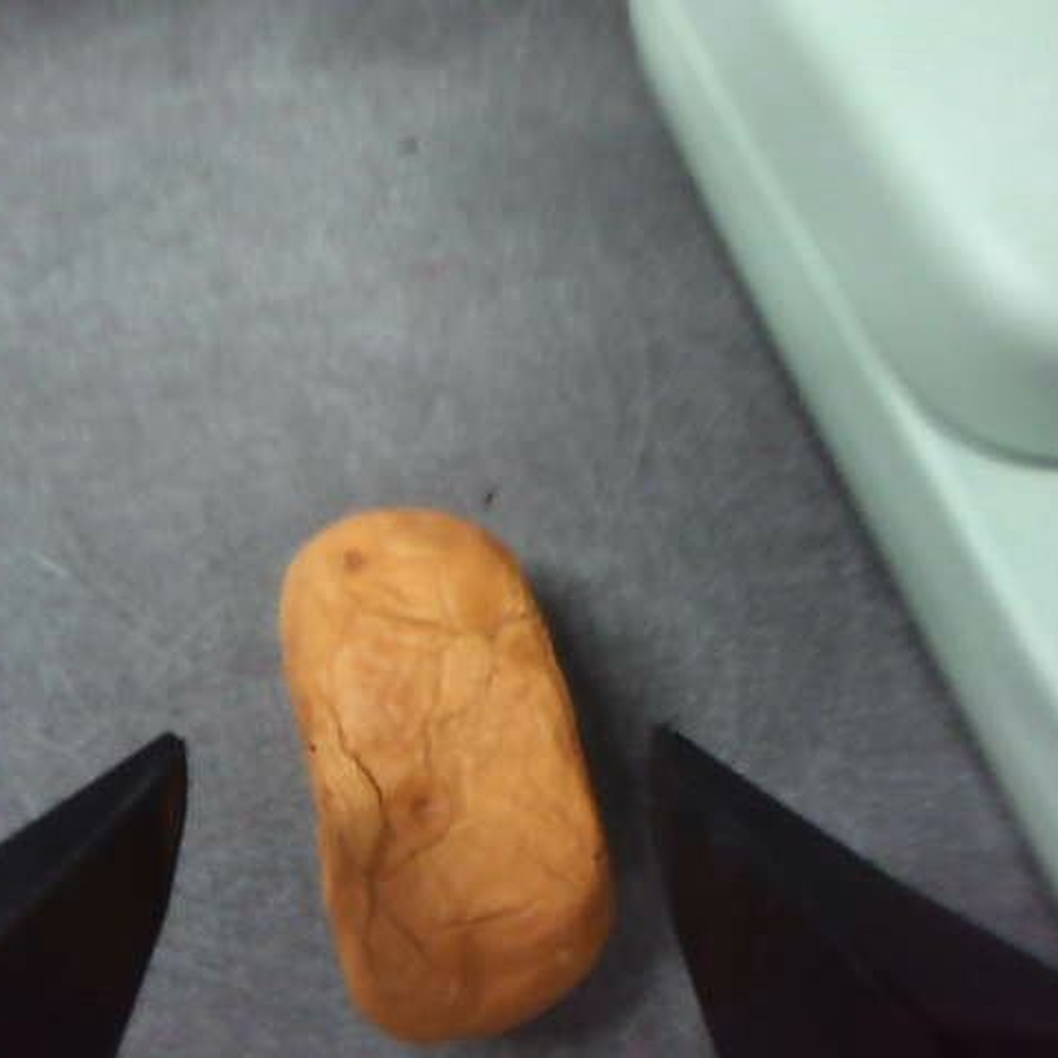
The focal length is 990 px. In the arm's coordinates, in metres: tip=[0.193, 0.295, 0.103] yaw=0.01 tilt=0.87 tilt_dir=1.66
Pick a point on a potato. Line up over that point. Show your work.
Potato: pixel (468, 882)
Spot straight below the gripper: (436, 821)
Error right in the image ≈ 0.005 m
Error up in the image ≈ -0.009 m
Image right, in the arm's axes = (cos(yaw), sin(yaw)) = (cos(0.01), sin(0.01)) = (1.000, 0.010)
Image up, in the arm's axes = (-sin(yaw), cos(yaw)) = (-0.010, 1.000)
Move = error right × image right + error up × image up = 0.005 × (1.000, 0.010) + (-0.009) × (-0.010, 1.000) = (0.005, -0.009) m
New position = tip + move = (0.193, 0.295) + (0.005, -0.009) = (0.198, 0.286) m
Distance to move = √(0.005² + (-0.009)²) = 0.010 m
Lined up before moving (within 0.02 m)? 0.010 < 0.02, so yes
